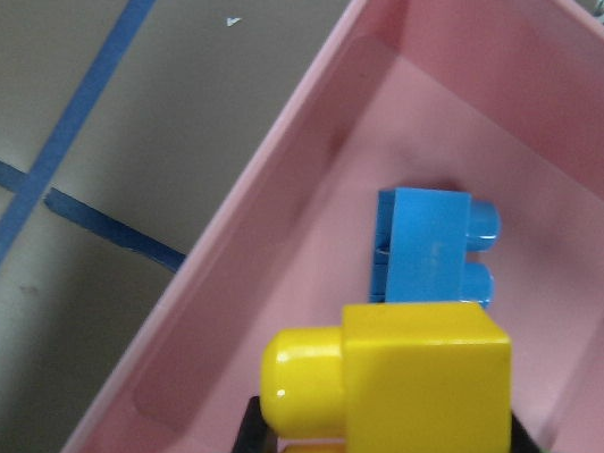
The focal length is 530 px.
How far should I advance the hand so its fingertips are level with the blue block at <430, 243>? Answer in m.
0.093
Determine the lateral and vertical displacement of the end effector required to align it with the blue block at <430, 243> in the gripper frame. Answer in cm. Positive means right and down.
[2.8, -4.0]
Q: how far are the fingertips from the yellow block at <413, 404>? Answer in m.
0.045
